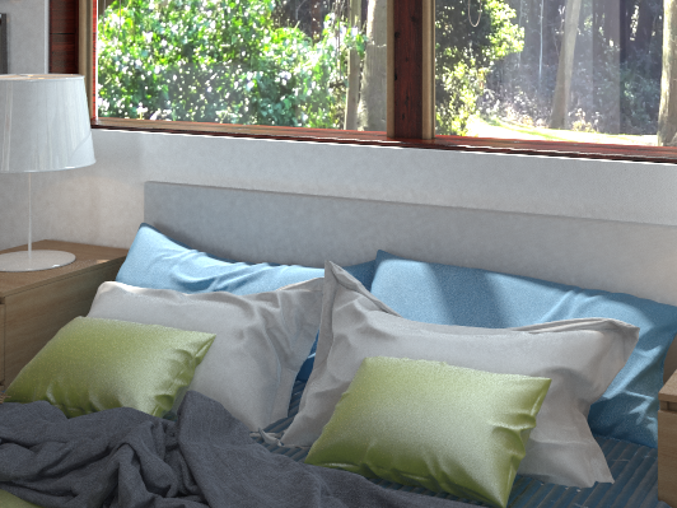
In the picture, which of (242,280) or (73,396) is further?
(242,280)

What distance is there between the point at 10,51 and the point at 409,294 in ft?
6.05

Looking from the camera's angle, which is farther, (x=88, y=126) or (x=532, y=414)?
(x=88, y=126)

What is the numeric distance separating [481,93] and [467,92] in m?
0.05

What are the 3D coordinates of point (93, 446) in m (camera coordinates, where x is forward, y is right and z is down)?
(2.37, -0.48, 0.36)

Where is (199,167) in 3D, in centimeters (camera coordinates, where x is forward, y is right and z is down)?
(368, -45, -28)

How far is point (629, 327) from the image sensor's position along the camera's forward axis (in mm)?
2679

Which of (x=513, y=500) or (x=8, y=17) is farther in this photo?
(x=8, y=17)

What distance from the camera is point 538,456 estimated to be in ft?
8.26

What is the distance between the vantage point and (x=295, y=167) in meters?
3.50

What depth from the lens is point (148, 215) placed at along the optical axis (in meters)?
3.77

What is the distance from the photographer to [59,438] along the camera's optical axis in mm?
2454

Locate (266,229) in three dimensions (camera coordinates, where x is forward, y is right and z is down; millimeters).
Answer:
(3547, -223, -78)

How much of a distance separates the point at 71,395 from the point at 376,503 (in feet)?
3.42

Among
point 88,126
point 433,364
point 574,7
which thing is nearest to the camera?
point 433,364

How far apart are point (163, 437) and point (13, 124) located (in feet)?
4.82

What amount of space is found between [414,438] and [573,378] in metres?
0.44

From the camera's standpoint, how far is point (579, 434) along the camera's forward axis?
2624mm

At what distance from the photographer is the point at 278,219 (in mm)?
3518

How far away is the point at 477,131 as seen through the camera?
10.9ft

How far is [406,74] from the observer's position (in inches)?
134

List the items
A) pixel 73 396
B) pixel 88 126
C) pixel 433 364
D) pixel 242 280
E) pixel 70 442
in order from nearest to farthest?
pixel 70 442, pixel 433 364, pixel 73 396, pixel 242 280, pixel 88 126

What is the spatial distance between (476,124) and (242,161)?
2.54 feet
